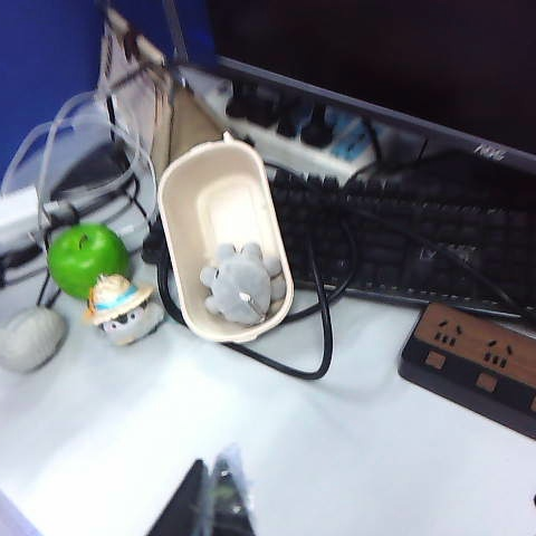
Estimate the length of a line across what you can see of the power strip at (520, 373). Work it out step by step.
True size ≈ 7.7 cm
Edges: (499, 423), (535, 341)
Apparent size = sqrt((535 - 499)^2 + (423 - 341)^2) = 90 px
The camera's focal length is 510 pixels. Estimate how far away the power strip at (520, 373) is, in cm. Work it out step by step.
Depth = focal length * true size / apparent size = 510 * 7.7 / 90 = 43.6 cm
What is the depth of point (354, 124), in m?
0.645
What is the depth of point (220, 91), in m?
0.731
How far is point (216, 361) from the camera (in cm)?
50.0
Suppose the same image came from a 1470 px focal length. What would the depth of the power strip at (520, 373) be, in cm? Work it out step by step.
Depth = focal length * true size / apparent size = 1470 * 7.7 / 90 = 125.8 cm
